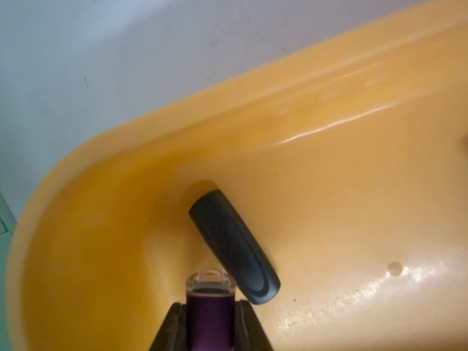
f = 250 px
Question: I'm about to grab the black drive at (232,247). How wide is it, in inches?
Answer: The real width of the black drive at (232,247) is roughly 0.8 in.

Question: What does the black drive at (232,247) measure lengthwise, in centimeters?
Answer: In real life, the black drive at (232,247) is about 5.3 cm long.

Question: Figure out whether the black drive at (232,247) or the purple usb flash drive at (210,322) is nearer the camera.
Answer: Comparing how far the purple usb flash drive at (210,322) and the black drive at (232,247) are from the camera, the nearer is the purple usb flash drive.

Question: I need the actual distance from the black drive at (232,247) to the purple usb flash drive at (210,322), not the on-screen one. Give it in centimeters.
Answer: Between the black drive at (232,247) and the purple usb flash drive at (210,322), the distance is 3.8 cm.

